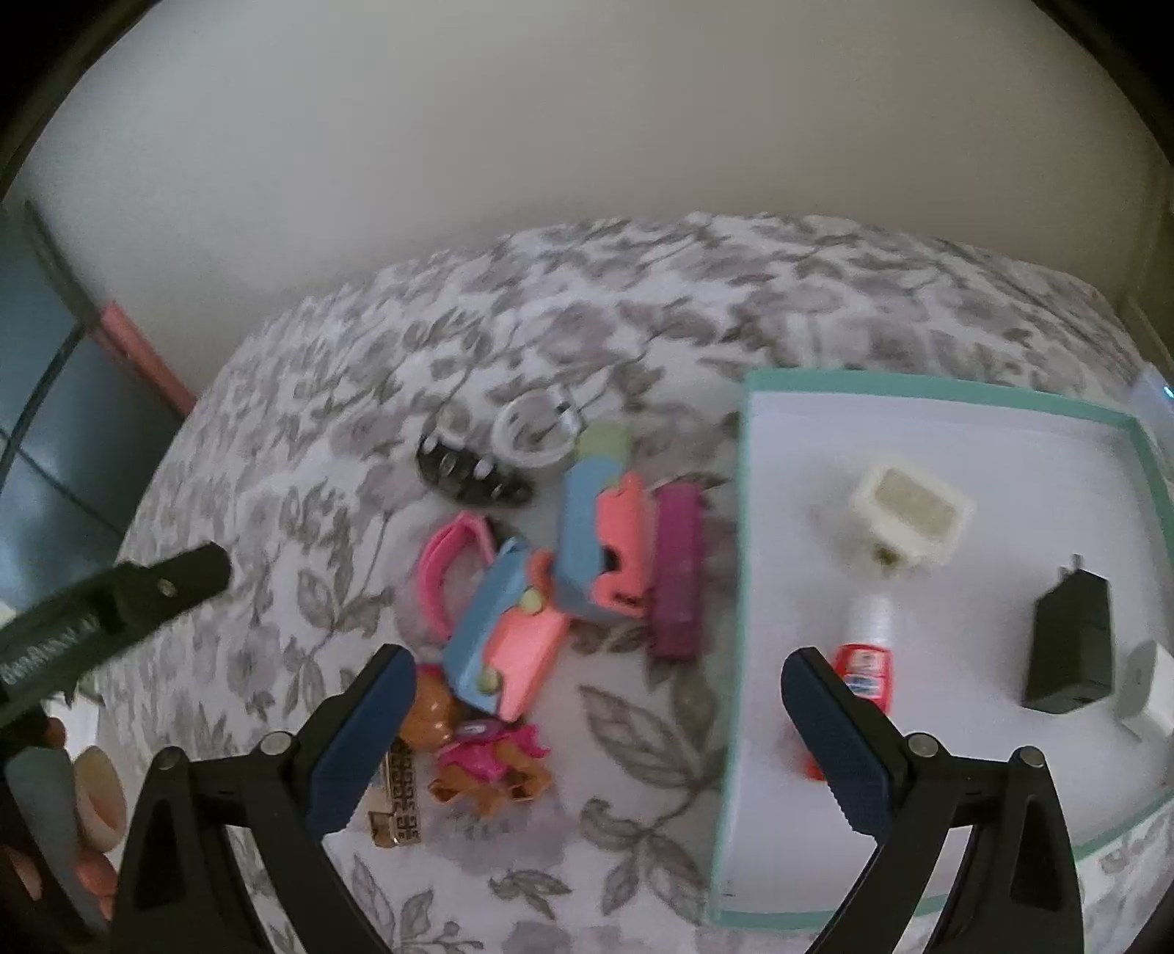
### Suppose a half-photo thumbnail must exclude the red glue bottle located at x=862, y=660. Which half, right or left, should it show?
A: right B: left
B

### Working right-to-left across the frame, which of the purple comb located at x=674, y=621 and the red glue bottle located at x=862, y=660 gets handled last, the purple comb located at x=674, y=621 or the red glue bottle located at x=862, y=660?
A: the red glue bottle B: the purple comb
B

